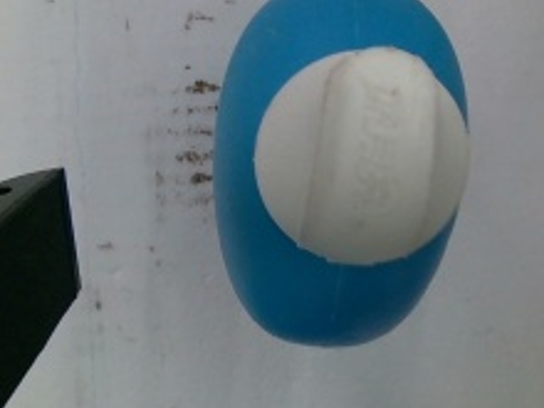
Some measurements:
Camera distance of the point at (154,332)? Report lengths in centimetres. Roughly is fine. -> 29cm
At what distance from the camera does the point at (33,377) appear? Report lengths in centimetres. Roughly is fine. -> 29cm
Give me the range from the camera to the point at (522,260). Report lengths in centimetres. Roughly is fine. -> 28cm
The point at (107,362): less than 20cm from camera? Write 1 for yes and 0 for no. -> 0
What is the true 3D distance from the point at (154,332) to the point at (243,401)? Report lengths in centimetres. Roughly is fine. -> 6cm
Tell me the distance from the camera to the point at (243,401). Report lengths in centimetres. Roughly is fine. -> 29cm
